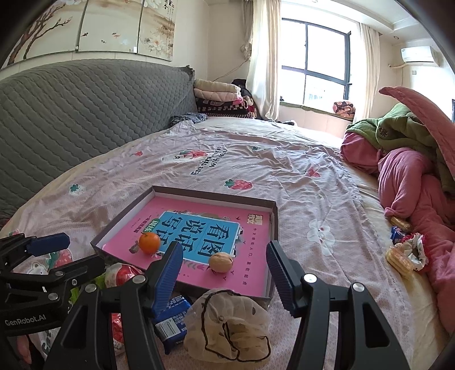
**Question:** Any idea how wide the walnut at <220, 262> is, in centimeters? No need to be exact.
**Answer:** 3 cm.

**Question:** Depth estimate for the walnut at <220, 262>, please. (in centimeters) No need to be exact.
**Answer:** 23 cm.

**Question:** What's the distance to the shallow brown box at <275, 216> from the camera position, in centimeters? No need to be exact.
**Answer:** 33 cm.

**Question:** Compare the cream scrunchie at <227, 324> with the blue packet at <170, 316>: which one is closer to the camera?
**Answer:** The cream scrunchie.

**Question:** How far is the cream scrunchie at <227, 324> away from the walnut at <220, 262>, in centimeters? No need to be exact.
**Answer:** 10 cm.

